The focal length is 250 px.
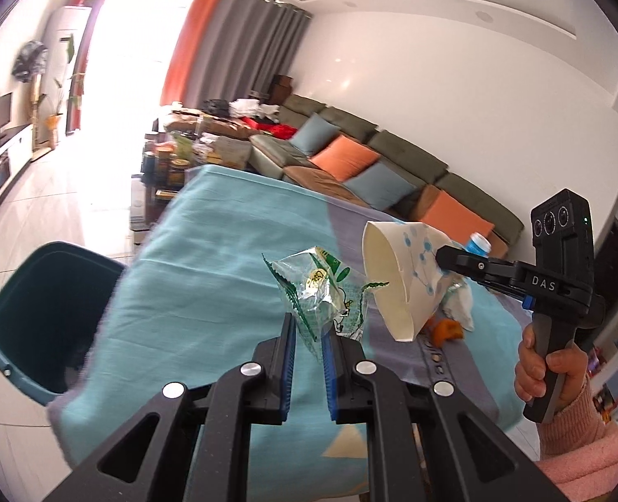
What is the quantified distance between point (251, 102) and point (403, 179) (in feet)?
6.50

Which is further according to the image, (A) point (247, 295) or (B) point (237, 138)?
(B) point (237, 138)

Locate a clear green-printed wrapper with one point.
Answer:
(320, 294)

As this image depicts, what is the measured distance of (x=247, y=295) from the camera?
210mm

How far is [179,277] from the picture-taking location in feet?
0.64

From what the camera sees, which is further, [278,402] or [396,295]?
[396,295]

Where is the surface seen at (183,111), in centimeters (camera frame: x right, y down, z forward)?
(-129.0, -144.0, 207.2)

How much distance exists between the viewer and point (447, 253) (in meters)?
0.20

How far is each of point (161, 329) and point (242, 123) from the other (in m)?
2.49

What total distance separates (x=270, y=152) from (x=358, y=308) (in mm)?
1930

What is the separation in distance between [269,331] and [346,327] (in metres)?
0.09

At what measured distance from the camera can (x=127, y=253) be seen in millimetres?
1006

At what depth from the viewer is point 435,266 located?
206 mm

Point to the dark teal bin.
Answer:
(19, 319)

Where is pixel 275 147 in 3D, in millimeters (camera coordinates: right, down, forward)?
(-266, -820, 1868)

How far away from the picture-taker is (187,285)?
192 mm

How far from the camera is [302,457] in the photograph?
12.2 centimetres

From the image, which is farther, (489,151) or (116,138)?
(116,138)

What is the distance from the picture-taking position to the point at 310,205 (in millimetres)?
409
